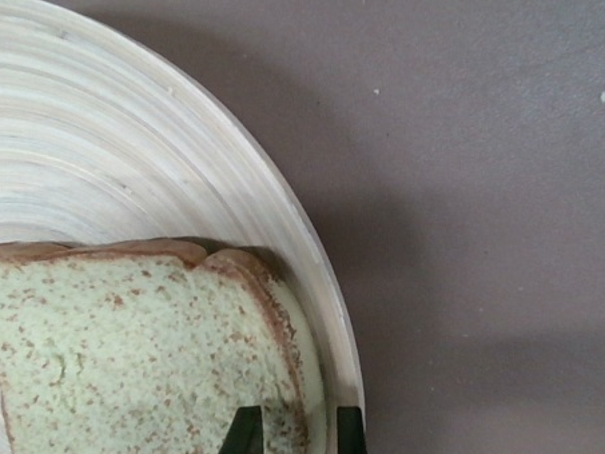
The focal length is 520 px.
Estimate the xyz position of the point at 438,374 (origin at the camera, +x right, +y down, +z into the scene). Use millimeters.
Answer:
(52, 56, 191)

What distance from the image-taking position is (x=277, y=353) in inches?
6.14

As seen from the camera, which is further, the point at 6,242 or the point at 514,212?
the point at 6,242

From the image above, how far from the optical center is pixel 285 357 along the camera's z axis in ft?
0.510

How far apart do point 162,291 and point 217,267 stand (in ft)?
0.073

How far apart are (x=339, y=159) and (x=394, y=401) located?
96 mm

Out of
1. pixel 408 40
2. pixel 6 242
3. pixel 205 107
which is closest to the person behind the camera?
pixel 205 107

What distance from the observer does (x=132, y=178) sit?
18.8 centimetres

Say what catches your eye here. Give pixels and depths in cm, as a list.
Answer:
- plate (63,100): 18.4 cm
- bread (130,353): 17.6 cm

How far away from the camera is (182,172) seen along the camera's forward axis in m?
0.176

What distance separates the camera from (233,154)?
160 mm

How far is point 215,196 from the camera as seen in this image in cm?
17.2

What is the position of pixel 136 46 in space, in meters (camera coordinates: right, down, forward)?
(-0.050, -0.055, 0.161)

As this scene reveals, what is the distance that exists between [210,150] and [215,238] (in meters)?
0.031

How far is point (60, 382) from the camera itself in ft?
0.612

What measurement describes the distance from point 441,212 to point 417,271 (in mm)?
23

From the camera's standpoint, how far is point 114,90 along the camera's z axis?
173 mm

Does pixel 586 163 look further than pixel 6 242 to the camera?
No
